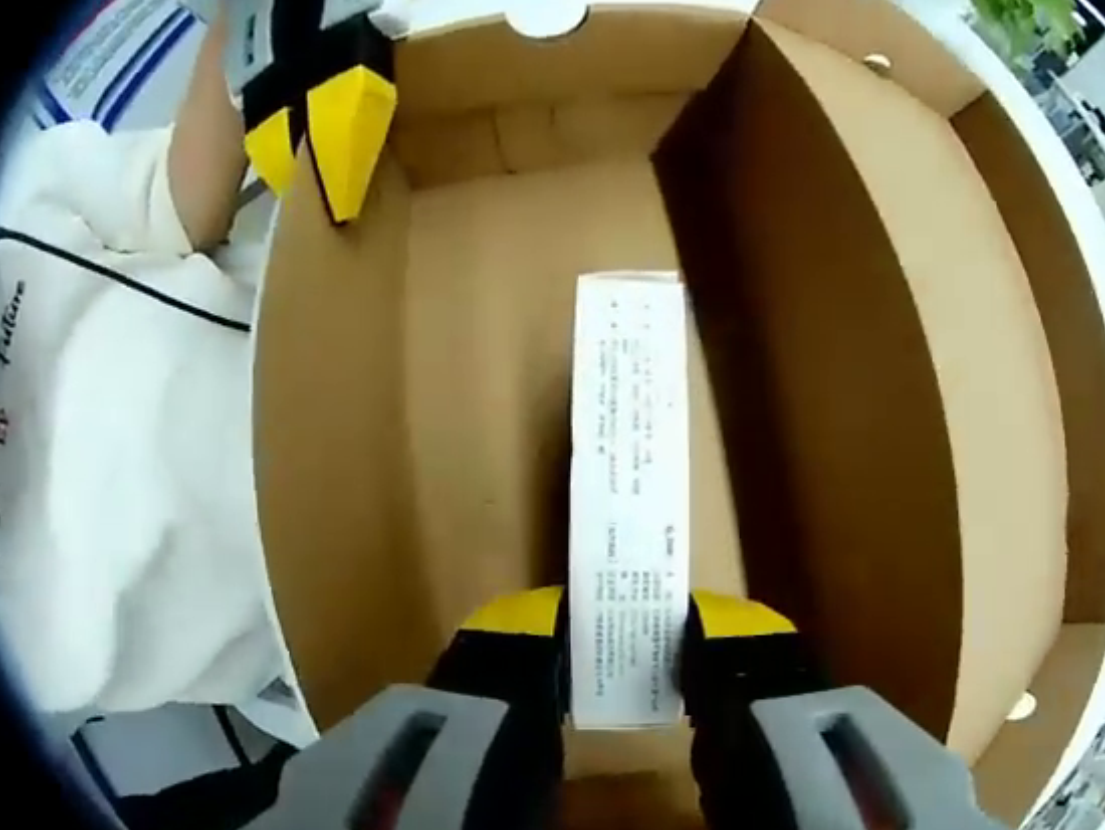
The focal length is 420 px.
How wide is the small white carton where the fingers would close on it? around 2.7 cm
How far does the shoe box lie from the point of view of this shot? around 10.6 cm
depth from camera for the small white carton around 9.5 cm
